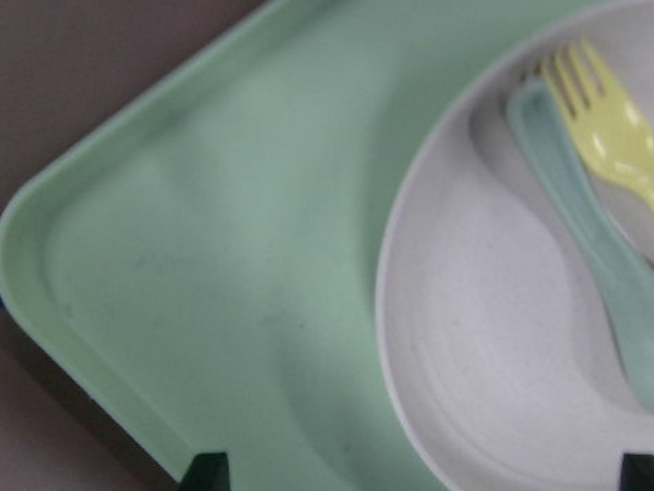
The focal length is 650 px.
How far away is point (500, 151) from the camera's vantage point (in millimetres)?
221

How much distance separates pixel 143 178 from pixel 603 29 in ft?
0.520

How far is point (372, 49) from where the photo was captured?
216 millimetres

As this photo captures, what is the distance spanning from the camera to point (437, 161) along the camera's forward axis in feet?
0.692

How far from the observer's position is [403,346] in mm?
223

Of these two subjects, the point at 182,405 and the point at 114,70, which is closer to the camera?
the point at 114,70

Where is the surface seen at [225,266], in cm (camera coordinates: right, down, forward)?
(-3.5, 0.8, 22.7)

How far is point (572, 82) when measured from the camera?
21.2cm

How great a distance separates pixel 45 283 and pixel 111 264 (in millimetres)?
23

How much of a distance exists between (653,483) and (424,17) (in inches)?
6.24

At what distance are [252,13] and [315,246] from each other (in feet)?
0.260

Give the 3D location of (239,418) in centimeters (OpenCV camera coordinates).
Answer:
(-3.2, 6.3, 23.8)

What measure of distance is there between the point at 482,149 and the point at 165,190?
0.355ft

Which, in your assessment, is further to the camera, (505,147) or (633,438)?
(633,438)

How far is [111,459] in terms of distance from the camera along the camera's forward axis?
23.7 cm

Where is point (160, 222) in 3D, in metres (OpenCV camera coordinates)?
(-0.056, -0.008, 0.222)

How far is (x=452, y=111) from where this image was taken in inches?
7.78

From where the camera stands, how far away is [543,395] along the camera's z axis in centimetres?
24.4

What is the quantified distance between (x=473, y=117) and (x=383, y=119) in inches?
1.20

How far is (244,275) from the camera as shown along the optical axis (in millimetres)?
228

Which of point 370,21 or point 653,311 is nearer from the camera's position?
point 370,21
